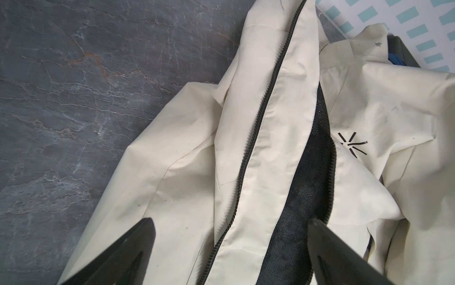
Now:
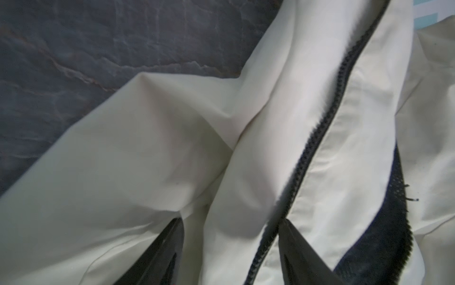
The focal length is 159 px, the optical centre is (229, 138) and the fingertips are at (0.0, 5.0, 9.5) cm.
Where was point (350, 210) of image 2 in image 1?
[290, 135]
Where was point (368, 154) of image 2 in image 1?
[294, 104]
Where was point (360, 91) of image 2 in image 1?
[284, 77]
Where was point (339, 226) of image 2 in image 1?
[290, 147]
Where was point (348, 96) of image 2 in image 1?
[278, 79]
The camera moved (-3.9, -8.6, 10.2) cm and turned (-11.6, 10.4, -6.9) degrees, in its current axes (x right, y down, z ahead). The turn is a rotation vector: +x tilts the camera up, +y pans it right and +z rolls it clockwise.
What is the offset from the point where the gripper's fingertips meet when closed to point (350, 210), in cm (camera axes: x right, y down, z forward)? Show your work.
Match in image 1: (290, 135)
Lens distortion: small
Without the rotation = (290, 135) rotated by (11.6, -10.4, 6.9) degrees = (261, 109)
Shift in y = 109 - 210 = -101 px
Pixels from centre = 109 - 138 = -29 px
Depth = (focal length * move down - pixels from centre * move ahead) / shift = (159 * (-8.6) - (-29) * 10.2) / (-101) = (-1367.4 - (-295.8)) / (-101) = -1071.6 / (-101) = 10.6 cm
Right of the camera: about 8.1 cm
Down from the camera: about 4.5 cm
From the fingertips = (right, down, depth) - fingertips = (8.1, 4.5, 10.6) - (0.0, 5.0, 9.5) = (8.1, -0.5, 1.1) cm
Is that point where the fingertips would close? no
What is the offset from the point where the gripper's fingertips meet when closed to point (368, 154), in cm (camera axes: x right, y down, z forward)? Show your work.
Match in image 1: (294, 104)
Lens distortion: small
Without the rotation = (294, 104) rotated by (11.6, -10.4, 6.9) degrees = (271, 78)
Shift in x = 271 - 368 = -97 px
Pixels from centre = 271 - 229 = 42 px
Depth = (focal length * move right - pixels from centre * move ahead) / shift = (159 * (-3.9) - 42 * 10.2) / (-97) = (-620.1 - 428.4) / (-97) = -1048.5 / (-97) = 10.8 cm
Right of the camera = (x - centre x) * depth / focal length = (368 - 229) * 10.8 / 159 = 9.4 cm
Down from the camera = (y - centre y) * depth / focal length = (154 - 138) * 10.8 / 159 = 1.1 cm
From the fingertips = (right, down, depth) - fingertips = (9.4, 1.1, 10.8) - (0.0, 5.0, 9.5) = (9.4, -3.9, 1.3) cm
Is that point where the fingertips would close? no
